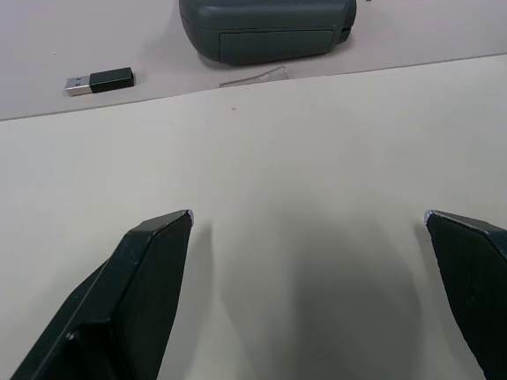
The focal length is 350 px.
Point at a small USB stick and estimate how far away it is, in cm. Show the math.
Location: (100, 82)
Edge pixels: (64, 89), (134, 76)
Apparent size = √((134 - 64)² + (89 - 76)²) = 71 px
Physical size ≈ 3.3 cm
Depth = focal length · physical size / apparent size = 350 · 3.3 / 71 = 16.3 cm
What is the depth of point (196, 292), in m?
0.102
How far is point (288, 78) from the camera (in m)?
0.180
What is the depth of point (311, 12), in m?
0.164
